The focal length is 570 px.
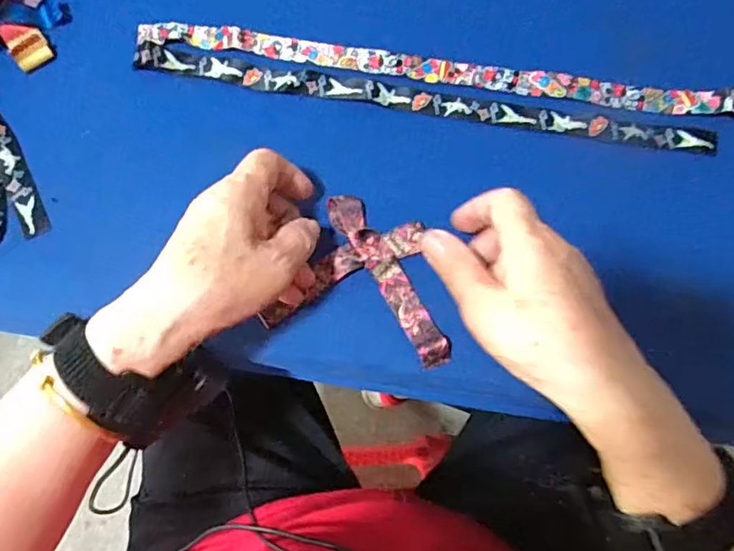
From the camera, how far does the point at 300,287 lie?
0.386 m

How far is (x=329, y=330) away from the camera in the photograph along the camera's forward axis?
388mm

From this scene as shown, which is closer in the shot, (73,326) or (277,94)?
(73,326)

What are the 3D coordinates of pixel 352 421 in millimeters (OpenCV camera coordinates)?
(-28, 270, 1041)

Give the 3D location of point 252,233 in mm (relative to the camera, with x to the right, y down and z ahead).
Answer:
(-64, -23, 313)

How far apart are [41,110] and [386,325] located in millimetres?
300

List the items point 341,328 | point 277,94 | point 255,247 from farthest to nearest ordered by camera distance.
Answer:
1. point 277,94
2. point 341,328
3. point 255,247

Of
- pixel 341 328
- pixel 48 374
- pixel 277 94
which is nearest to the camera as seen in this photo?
pixel 48 374

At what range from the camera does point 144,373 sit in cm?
28.3

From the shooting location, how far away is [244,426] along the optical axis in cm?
47.5

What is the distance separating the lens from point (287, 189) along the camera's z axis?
1.235 feet

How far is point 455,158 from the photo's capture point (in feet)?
1.401

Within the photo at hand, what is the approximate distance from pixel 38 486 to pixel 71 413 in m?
0.039

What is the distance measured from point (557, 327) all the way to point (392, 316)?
124mm

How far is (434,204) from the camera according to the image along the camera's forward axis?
42.5 centimetres

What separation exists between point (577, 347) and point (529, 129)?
203 millimetres

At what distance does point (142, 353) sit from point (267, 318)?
114 millimetres

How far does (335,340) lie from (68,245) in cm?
20.5

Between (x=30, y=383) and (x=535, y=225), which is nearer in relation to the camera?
(x=30, y=383)

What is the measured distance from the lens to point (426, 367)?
0.379 m

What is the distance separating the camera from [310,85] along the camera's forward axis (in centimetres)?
42.7

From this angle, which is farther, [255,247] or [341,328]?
[341,328]

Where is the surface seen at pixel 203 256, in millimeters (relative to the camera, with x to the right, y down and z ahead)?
(-86, -10, 296)
